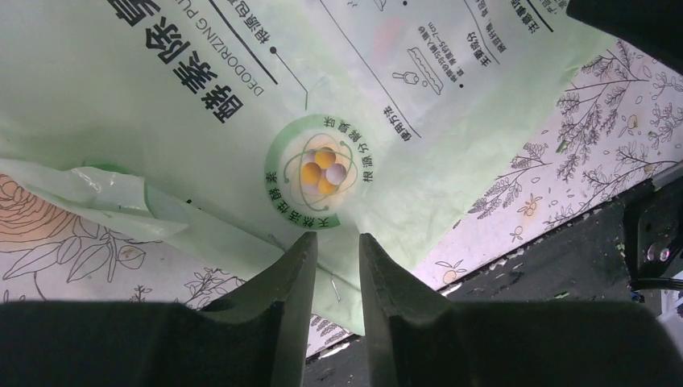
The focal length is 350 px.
1. How far does the camera sit from the spot at pixel <63, 269>?
12.1 centimeters
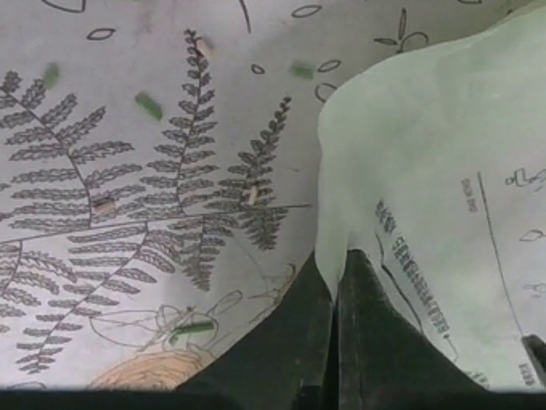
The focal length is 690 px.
2. How far does the camera sit from the spot at pixel <360, 103>?
14.8 centimeters
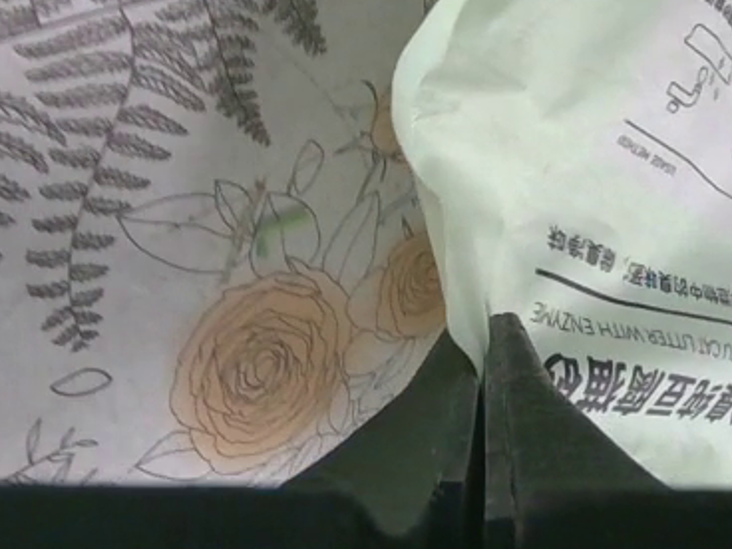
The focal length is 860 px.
3. How far does the camera sit from the spot at pixel <713, 303>?
20.1 centimeters
